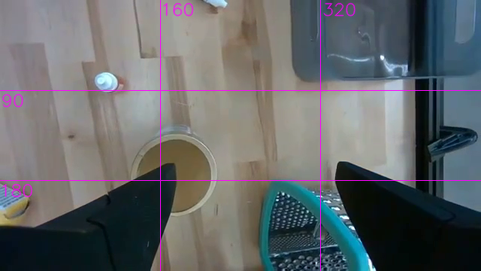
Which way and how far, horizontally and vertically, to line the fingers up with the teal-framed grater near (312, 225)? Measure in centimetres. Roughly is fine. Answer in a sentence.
The sideways and vertical offset from the gripper's axis to the teal-framed grater near (312, 225) is 8 cm right and 14 cm down.
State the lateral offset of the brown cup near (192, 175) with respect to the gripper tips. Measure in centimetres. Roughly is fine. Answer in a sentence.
The horizontal offset in the image from the tool tip to the brown cup near (192, 175) is 4 cm left.
